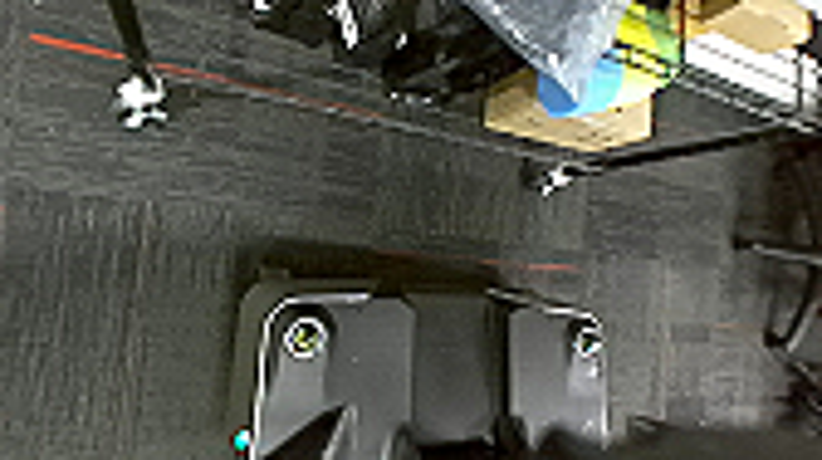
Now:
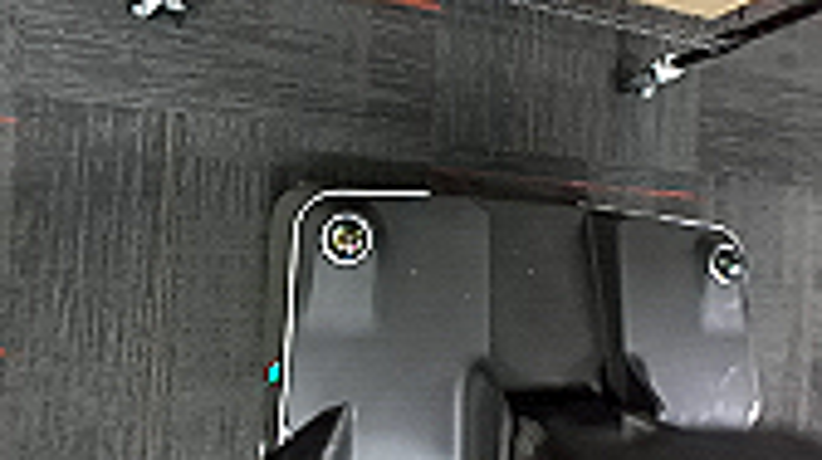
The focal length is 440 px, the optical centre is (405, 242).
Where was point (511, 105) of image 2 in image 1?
[438, 197]
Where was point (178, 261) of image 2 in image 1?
[148, 332]
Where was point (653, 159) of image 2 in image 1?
[550, 239]
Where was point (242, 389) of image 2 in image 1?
[200, 443]
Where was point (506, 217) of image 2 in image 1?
[428, 308]
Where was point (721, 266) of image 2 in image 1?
[583, 345]
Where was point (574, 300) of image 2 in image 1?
[477, 373]
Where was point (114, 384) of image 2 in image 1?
[83, 442]
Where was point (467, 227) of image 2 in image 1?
[397, 322]
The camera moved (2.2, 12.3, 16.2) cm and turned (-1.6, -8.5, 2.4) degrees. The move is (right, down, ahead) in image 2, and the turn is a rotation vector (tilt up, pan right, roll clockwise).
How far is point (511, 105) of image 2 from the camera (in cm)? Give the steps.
Match in image 1: (438, 197)
Lens distortion: small
With the camera's turn undone = (438, 197) rotated by (1.6, 8.5, -2.4) degrees = (503, 181)
Shift in y = 181 - 105 = 76 px
Pixels from centre = 181 - 242 = -61 px
Depth = (focal length · move down - pixels from centre · move ahead) / shift = (440 · 12.3 - (-61) · 16.2) / 76 = (5412 - (-988.2)) / 76 = 6400.2 / 76 = 84.2 cm
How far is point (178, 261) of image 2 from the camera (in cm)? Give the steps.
Match in image 1: (148, 332)
Lens distortion: small
With the camera's turn undone = (148, 332) rotated by (1.6, 8.5, -2.4) degrees = (234, 322)
Shift in y = 322 - 261 = 61 px
Pixels from centre = 322 - 242 = 80 px
Depth = (focal length · move down - pixels from centre · move ahead) / shift = (440 · 12.3 - 80 · 16.2) / 61 = (5412 - 1296) / 61 = 4116 / 61 = 67.5 cm
